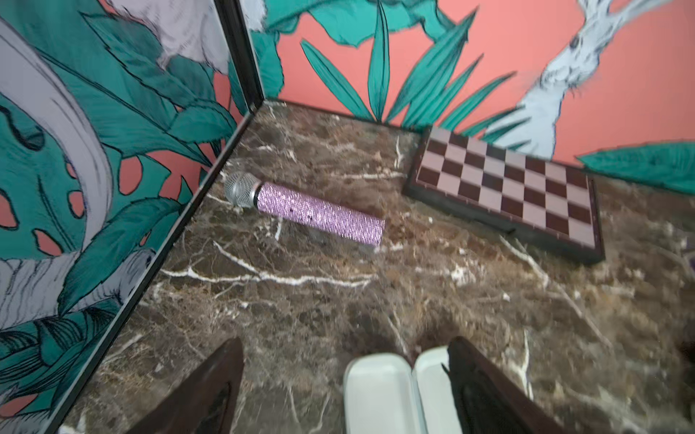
Estimate depth: the glittery pink microphone @ x=312, y=212.
34.0 cm
Say which is more distant from the camera: the surface at x=307, y=68 or the surface at x=590, y=393.
the surface at x=307, y=68
Now find how far the glittery pink microphone @ x=312, y=212 is from the surface at x=556, y=375.
35.1 cm
Depth estimate for the surface at x=358, y=369, please.
27.7 cm
